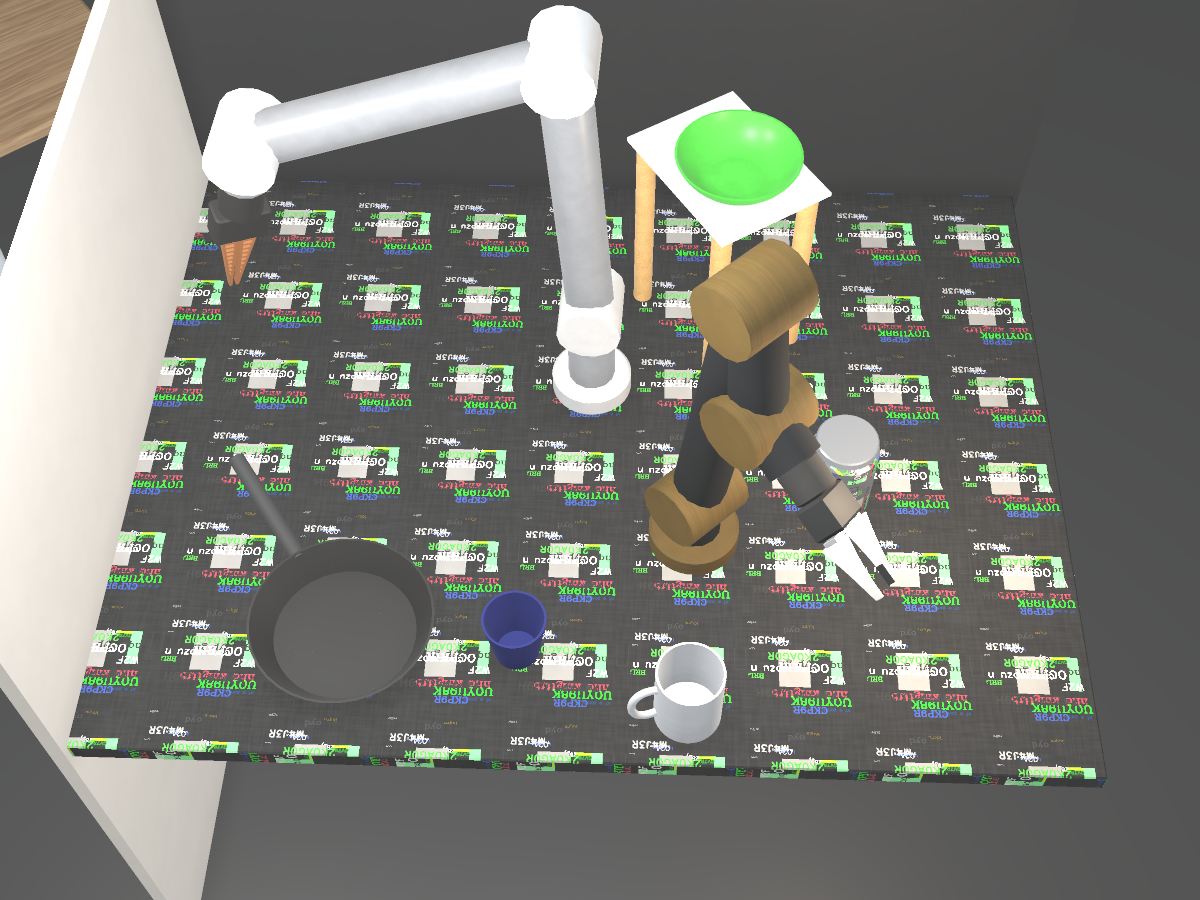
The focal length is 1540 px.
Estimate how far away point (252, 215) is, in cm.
193.4
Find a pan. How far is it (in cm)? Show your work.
Location: (334, 612)
Opposite edges: (257, 666), (337, 539)
Span in the image = sqrt((337 - 257)^2 + (666 - 539)^2) = 150 px
Physical span ≈ 20.0 cm
Depth = focal length * physical span / span in the image = 1540 * 20.0 / 150 = 205.3 cm
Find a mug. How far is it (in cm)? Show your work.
Location: (689, 684)
Opposite edges: (662, 732), (710, 648)
Span in the image = sqrt((710 - 662)^2 + (732 - 648)^2) = 97 px
Physical span ≈ 12.1 cm
Depth = focal length * physical span / span in the image = 1540 * 12.1 / 97 = 192.1 cm
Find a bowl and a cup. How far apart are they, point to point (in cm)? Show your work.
Bowl: pixel (739, 156), depth ≈ 206.4 cm
Cup: pixel (514, 628), depth ≈ 200.6 cm
Gap across the image ≈ 69.2 cm
Depth gap = 206.4 - 200.6 = 5.8 cm
Total distance = sqrt(gap across the image^2 + depth gap^2) = sqrt(69.2^2 + 5.8^2) = 69.4 cm
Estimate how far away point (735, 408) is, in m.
1.71
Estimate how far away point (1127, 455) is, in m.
3.05
